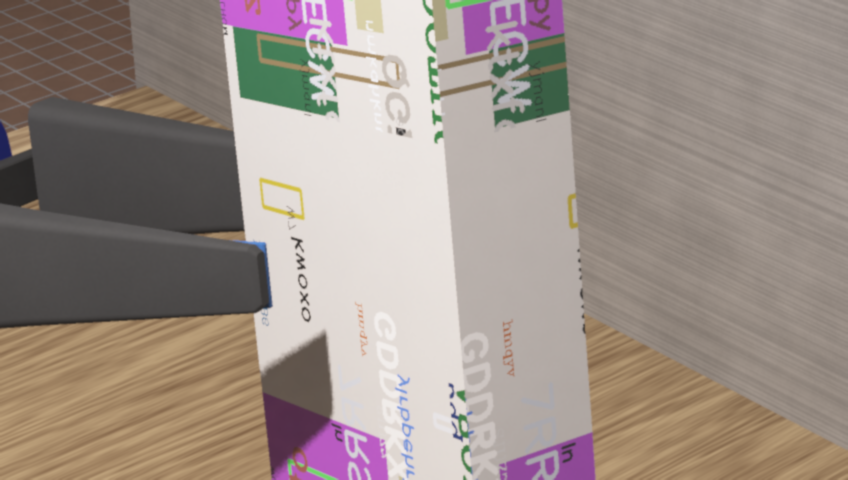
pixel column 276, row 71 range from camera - 55.9 cm.
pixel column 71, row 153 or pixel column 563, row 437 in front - Pixel column 563, row 437.
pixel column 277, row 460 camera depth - 60.0 cm.
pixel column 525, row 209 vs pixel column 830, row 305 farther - Pixel column 830, row 305.
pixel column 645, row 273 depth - 121.2 cm.
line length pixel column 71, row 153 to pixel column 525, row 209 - 16.9 cm.
